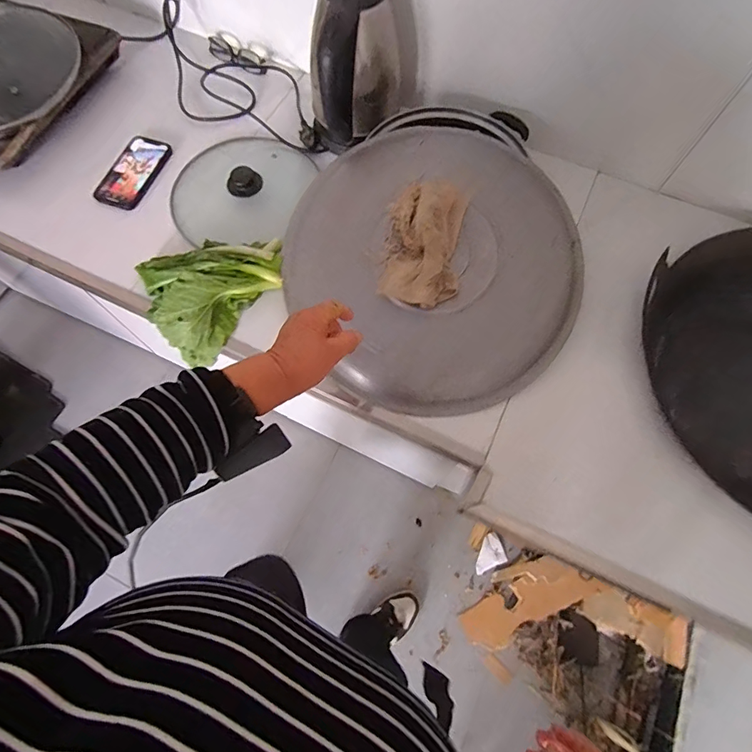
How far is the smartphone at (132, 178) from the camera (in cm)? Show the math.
Opposite edges: (157, 140), (110, 206)
Physical size across the line of sight: about 14.0 cm
Apparent size = sqrt((157 - 110)^2 + (206 - 140)^2) = 81 px
Focal length: about 430 px
Depth = focal length * physical size / apparent size = 430 * 14.0 / 81 = 74.3 cm
